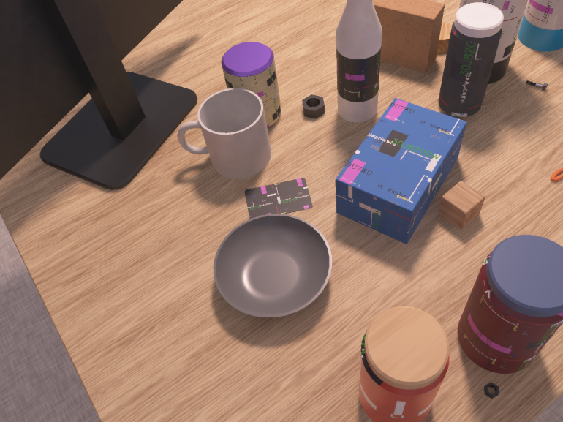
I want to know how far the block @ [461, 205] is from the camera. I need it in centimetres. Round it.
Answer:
around 63 centimetres
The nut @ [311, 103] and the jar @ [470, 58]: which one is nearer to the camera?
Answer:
the jar
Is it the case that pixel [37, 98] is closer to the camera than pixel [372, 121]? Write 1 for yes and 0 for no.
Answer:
1
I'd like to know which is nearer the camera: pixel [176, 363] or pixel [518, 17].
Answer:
pixel [176, 363]
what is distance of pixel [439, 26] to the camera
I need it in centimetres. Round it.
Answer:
around 78 centimetres
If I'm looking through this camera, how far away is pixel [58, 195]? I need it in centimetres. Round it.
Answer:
around 75 centimetres
